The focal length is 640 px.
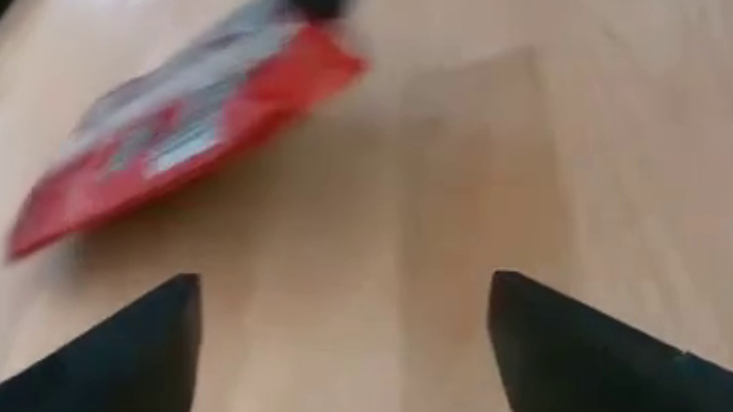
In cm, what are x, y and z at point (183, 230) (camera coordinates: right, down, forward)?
(-6.7, 0.9, 22.9)

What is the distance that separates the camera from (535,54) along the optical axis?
0.236m

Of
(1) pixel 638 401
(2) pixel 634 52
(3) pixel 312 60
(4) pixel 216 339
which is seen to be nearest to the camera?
(1) pixel 638 401

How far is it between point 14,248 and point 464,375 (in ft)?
0.544

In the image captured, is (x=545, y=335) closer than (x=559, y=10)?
Yes

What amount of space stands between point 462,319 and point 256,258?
0.236 ft

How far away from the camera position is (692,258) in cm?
16.7

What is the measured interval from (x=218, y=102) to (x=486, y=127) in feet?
0.292

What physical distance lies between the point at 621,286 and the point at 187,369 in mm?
116

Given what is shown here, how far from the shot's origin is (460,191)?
204 mm

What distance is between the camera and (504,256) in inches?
7.21

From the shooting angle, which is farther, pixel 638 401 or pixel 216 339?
pixel 216 339

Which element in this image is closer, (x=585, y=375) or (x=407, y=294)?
(x=585, y=375)

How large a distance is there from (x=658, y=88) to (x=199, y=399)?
16.7cm

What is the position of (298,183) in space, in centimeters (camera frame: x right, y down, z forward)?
(-2.5, -0.8, 22.8)

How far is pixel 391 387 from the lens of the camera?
0.166 meters

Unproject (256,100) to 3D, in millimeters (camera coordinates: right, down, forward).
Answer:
(-30, -28, 170)

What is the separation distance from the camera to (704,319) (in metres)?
0.156

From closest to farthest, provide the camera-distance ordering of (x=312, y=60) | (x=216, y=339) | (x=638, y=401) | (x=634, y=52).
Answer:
(x=638, y=401) < (x=312, y=60) < (x=216, y=339) < (x=634, y=52)

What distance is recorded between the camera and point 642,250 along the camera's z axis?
0.173 metres

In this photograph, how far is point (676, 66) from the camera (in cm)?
21.1

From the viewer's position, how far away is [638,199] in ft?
0.600

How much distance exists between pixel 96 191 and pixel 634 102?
0.572 ft
